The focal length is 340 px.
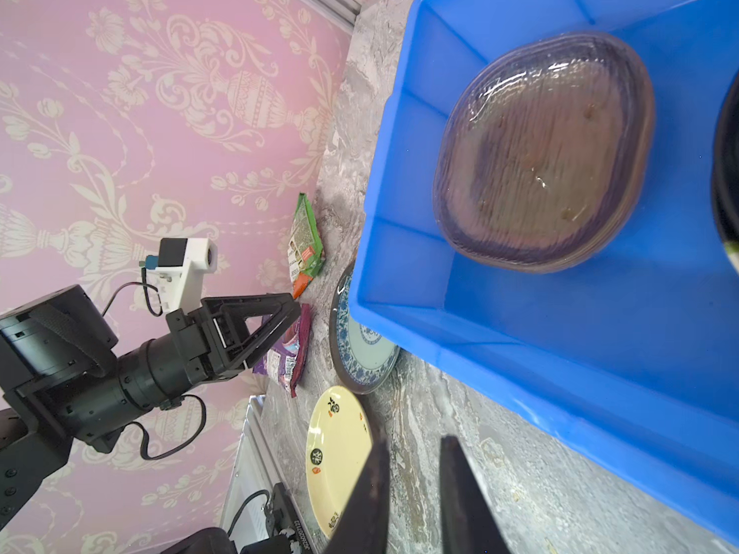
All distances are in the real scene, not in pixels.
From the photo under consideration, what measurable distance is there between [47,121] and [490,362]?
2.059 feet

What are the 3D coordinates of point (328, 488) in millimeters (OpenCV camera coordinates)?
(-46, 241, 430)

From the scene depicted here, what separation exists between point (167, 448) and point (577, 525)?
2.319ft

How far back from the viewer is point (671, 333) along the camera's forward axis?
0.535ft

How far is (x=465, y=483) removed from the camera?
73 mm

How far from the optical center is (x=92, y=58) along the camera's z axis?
0.498m

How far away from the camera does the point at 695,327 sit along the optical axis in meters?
0.155

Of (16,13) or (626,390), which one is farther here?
(16,13)

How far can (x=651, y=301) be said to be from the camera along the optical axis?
0.172 m

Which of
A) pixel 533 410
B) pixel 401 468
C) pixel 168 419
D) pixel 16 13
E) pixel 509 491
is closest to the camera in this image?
pixel 533 410

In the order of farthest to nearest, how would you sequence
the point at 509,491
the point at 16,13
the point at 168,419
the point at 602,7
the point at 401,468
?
the point at 168,419 > the point at 16,13 > the point at 401,468 > the point at 509,491 > the point at 602,7

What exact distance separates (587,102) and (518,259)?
0.341 ft

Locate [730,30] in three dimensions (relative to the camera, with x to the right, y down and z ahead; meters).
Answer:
(0.196, -0.126, 0.153)

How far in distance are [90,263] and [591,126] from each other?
66.1cm

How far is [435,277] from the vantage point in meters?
0.296

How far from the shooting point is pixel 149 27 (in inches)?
20.30

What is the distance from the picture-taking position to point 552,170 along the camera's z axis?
0.212 meters

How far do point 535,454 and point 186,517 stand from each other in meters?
0.768

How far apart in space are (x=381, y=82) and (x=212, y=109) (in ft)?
0.955

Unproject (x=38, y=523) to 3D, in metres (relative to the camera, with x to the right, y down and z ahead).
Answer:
(-0.512, 0.362, 0.619)

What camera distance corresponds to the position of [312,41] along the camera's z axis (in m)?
0.619

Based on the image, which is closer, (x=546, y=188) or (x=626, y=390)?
(x=626, y=390)

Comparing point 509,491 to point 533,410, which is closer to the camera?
point 533,410
